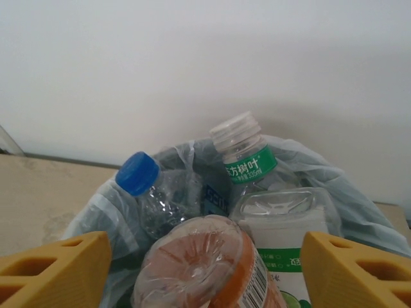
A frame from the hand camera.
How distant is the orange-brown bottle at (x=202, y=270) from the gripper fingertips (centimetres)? Distance is 1.4 cm.
